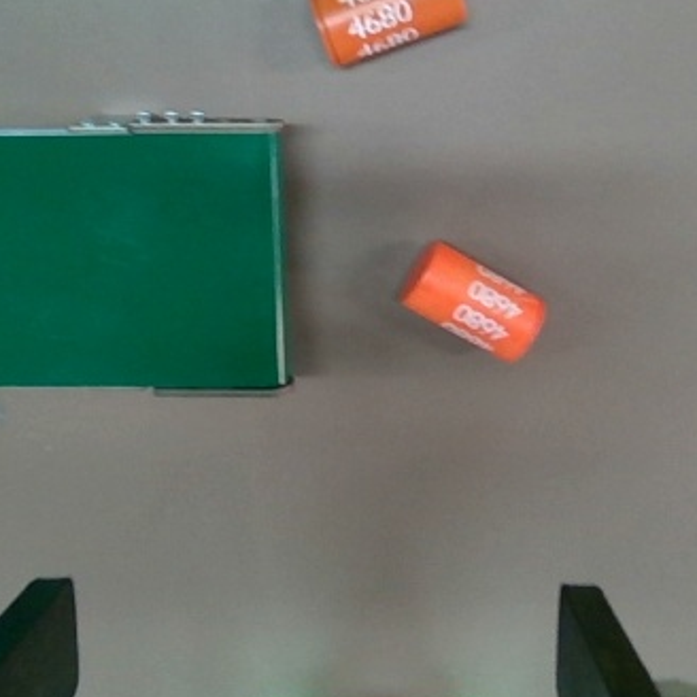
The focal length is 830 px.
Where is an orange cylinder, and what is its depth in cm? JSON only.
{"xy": [451, 290], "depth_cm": 49.4}
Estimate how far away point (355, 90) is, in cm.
49.8
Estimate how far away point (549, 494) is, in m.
0.589
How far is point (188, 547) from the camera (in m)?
0.609
